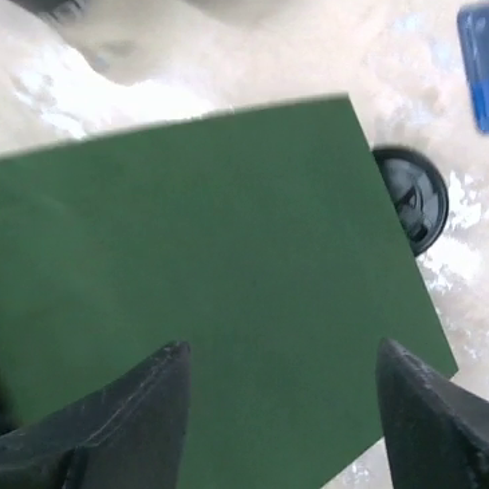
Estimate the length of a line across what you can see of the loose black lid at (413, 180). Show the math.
Physical size ≈ 7.8 cm
Endpoints: (400, 147), (437, 239)
Size in the image = √((437 - 400)² + (239 - 147)²) = 99 px
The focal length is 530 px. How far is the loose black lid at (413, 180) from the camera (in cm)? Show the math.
Depth = focal length × physical size / size in the image = 530 × 7.8 / 99 = 41.8 cm
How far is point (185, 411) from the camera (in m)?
0.14
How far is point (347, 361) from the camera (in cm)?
30.8
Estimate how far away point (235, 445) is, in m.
0.25
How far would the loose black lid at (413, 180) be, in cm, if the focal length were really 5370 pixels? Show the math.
Depth = focal length × physical size / size in the image = 5370 × 7.8 / 99 = 423.1 cm
